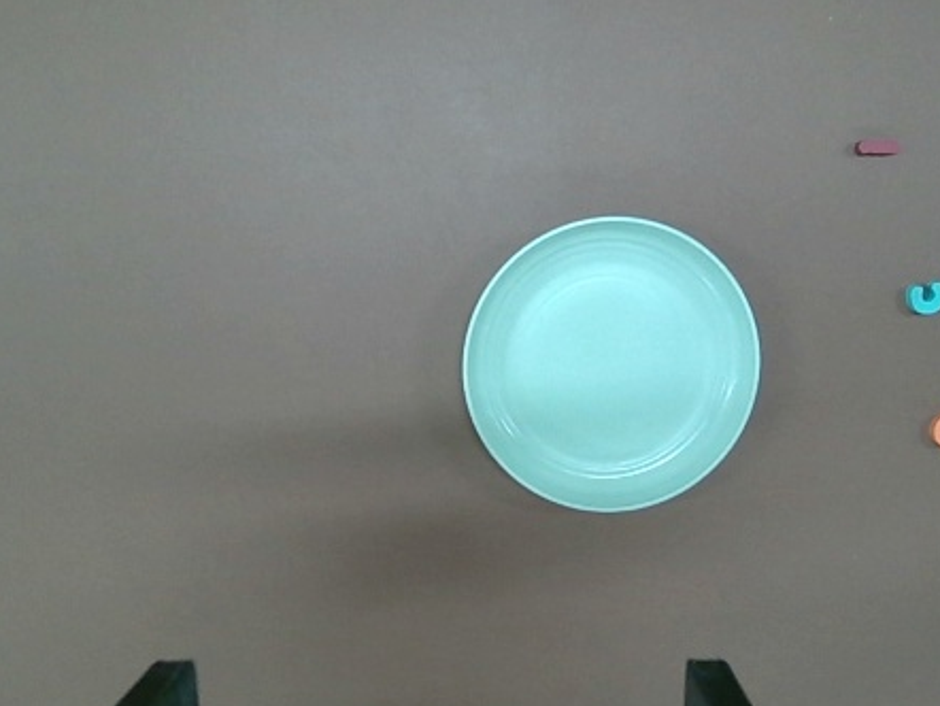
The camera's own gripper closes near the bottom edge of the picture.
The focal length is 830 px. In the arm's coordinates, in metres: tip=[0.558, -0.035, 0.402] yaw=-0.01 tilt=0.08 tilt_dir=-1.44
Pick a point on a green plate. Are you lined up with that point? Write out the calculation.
Green plate: at (609, 366)
Where the gripper would land: (473, 361)
Error right in the image ≈ 0.093 m
Error up in the image ≈ -0.009 m
Image right, in the arm's axes = (cos(yaw), sin(yaw)) = (cos(-0.01), sin(-0.01)) = (1.000, -0.010)
Image up, in the arm's axes = (-sin(yaw), cos(yaw)) = (0.010, 1.000)
Move = error right * image right + error up * image up = 0.093 * (1.000, -0.010) + (-0.009) * (0.010, 1.000) = (0.093, -0.010) m
Goal = tip + move = (0.558, -0.035) + (0.093, -0.010) = (0.651, -0.045) m
Distance to move = sqrt(0.093^2 + (-0.010)^2) = 0.094 m
Lined up (within 0.02 m)? 0.094 >= 0.02, so no
